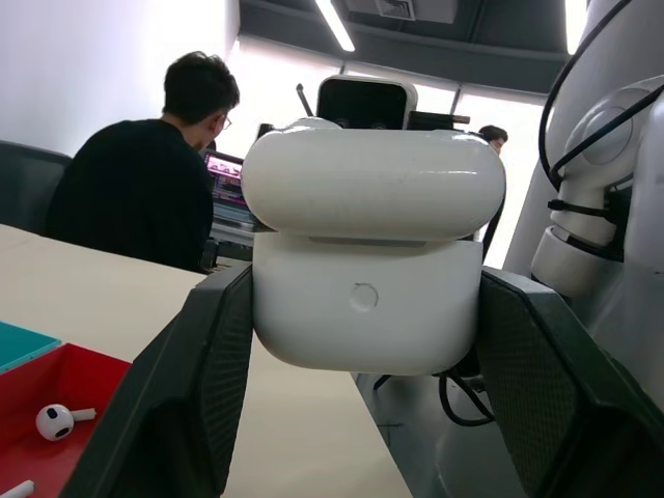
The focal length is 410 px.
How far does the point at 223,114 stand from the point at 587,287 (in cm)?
93.6

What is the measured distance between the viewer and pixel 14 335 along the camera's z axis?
10.80 inches

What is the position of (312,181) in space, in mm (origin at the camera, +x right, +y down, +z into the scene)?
(-3, -13, 78)

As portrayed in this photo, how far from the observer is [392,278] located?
0.086 meters

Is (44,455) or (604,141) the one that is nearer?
(44,455)

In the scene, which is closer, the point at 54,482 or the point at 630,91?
the point at 54,482

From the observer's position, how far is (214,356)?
66 millimetres

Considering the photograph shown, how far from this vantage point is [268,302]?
0.294 feet

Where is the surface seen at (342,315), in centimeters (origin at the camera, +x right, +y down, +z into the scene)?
(0.3, 1.4, 8.7)

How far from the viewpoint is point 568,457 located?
0.061m

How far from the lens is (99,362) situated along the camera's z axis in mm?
269

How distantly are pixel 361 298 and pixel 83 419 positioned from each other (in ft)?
0.854

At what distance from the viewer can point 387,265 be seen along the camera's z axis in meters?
0.086

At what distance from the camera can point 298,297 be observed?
88 mm

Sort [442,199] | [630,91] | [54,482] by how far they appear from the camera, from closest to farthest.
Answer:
[442,199] → [54,482] → [630,91]

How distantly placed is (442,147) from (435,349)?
0.136 ft

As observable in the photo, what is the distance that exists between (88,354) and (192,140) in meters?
0.845

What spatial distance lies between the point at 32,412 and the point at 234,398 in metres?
0.263

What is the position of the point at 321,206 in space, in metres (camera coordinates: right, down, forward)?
(-0.002, -0.008, 0.079)

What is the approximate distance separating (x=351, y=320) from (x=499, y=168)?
0.043 m

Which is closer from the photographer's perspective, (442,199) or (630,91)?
(442,199)

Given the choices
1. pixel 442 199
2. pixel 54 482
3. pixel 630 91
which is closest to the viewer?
pixel 442 199

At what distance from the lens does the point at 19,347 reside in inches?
10.62
